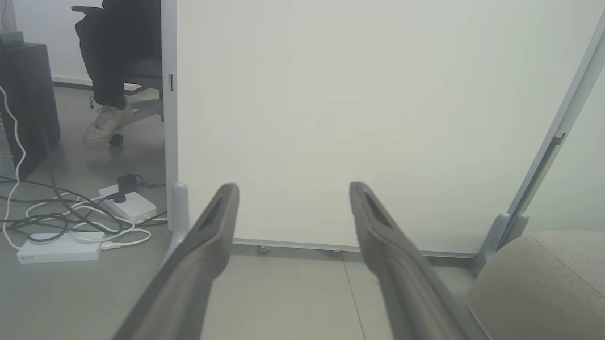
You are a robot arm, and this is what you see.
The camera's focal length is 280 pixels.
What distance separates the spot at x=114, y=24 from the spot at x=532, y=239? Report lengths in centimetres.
Somewhere around 165.3cm.

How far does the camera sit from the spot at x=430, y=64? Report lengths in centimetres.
Depth: 63.6cm.

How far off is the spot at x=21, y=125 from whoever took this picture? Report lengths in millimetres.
Roughly 1000mm.

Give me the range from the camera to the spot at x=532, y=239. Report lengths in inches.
Looks like 22.1in.

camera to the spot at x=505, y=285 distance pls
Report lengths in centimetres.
It's roughly 55.6cm from the lens.

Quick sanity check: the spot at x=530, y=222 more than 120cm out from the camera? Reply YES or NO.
NO

